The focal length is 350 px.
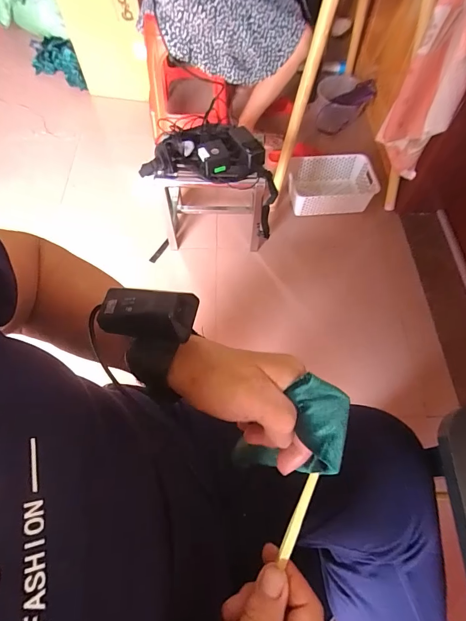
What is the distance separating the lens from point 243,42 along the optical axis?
1171mm

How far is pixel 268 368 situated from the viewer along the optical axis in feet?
0.74

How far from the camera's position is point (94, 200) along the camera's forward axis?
5.914ft

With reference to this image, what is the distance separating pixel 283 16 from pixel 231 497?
1.39 metres

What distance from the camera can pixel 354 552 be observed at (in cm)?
34.4

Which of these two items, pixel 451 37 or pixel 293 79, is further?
pixel 293 79

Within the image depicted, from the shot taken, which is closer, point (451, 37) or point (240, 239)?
point (451, 37)

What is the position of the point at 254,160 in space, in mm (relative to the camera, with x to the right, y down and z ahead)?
(61, -427, 993)

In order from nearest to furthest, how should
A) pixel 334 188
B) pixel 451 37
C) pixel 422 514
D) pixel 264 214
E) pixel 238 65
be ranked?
pixel 422 514, pixel 451 37, pixel 264 214, pixel 238 65, pixel 334 188

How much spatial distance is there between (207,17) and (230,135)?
41.1cm

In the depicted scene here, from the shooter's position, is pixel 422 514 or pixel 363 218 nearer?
pixel 422 514

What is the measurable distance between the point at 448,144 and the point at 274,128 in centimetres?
82.3

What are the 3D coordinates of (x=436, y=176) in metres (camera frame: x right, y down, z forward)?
(0.680, -0.448, 1.163)

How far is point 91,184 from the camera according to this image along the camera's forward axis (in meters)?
1.77

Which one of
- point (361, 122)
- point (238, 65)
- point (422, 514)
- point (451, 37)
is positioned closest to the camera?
point (422, 514)

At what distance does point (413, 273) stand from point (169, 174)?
0.93 m

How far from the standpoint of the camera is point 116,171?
173.1cm

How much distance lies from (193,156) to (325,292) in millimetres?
730

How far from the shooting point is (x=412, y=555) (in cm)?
33.1

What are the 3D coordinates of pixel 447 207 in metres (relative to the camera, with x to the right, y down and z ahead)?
(0.764, -0.368, 1.242)

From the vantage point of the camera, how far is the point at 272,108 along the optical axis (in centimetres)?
156.6

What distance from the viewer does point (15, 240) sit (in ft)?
1.03

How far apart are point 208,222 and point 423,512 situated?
1103 mm
